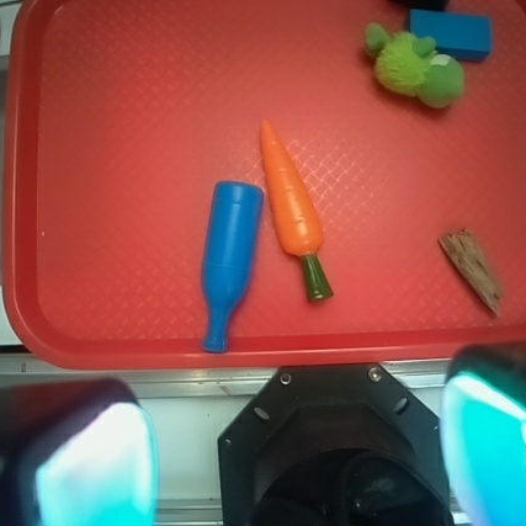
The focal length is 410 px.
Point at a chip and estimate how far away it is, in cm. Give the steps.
Pixel: (472, 267)
Endpoints: (449, 232), (500, 301)
Span in pixels = √((500 − 449)² + (301 − 232)²) = 86 px
True span ≈ 6.2 cm
Depth = focal length × true span / span in pixels = 410 × 6.2 / 86 = 29.6 cm
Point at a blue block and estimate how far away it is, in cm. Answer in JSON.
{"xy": [450, 35], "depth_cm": 29.3}
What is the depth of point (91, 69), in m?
0.301
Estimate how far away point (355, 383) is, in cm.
26.8
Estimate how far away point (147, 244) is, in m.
0.295
